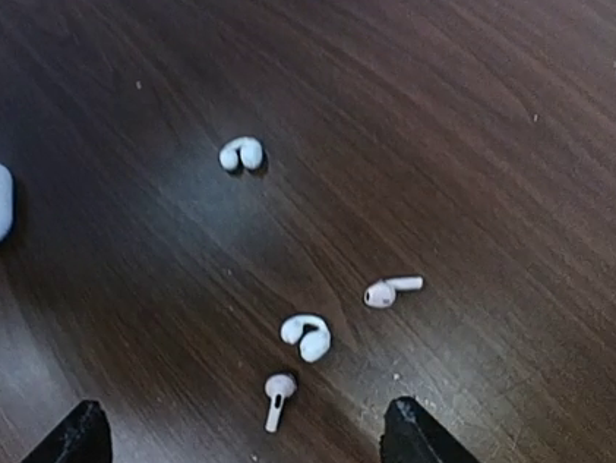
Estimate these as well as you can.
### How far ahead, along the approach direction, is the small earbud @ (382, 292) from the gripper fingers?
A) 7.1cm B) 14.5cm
B)

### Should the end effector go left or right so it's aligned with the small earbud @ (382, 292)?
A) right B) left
A)

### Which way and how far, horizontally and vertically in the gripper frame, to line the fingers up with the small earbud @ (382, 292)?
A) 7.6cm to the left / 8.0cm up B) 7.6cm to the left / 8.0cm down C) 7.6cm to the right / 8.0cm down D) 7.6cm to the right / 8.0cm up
C)

